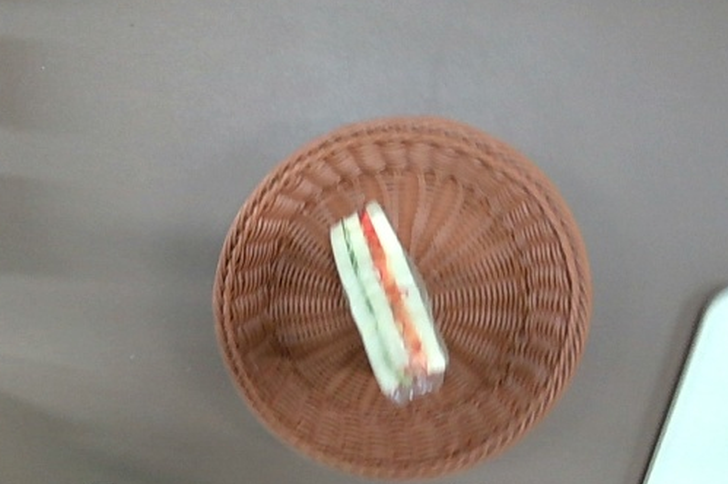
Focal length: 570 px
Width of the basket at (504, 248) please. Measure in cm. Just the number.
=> 29.0
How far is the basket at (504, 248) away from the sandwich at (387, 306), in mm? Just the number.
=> 134
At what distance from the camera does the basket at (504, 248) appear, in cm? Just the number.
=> 46.8
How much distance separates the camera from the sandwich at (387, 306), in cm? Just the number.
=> 39.8
